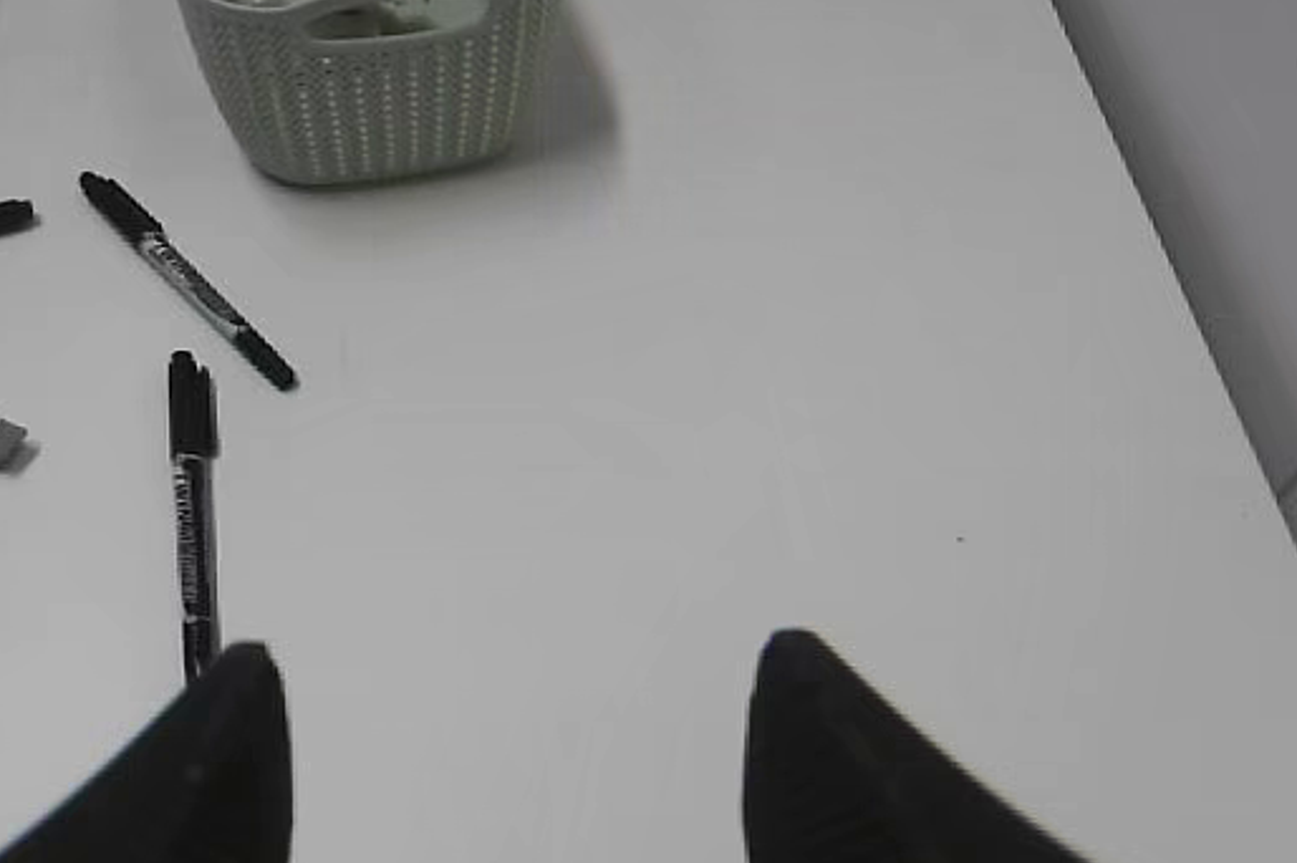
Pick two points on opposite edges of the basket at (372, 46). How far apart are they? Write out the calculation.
Physical size ≈ 13.2 cm
Edges: (195, 49), (543, 49)
Apparent size = 543 − 195 = 348 px
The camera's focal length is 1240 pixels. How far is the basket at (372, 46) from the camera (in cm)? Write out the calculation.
Distance from the camera = focal length × physical size / apparent size = 1240 × 13.2 / 348 = 47.0 cm
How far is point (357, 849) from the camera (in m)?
0.348
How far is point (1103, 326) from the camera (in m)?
0.481
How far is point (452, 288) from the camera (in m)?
0.483
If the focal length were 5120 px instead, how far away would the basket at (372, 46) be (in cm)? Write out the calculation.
Distance from the camera = focal length × physical size / apparent size = 5120 × 13.2 / 348 = 194.2 cm
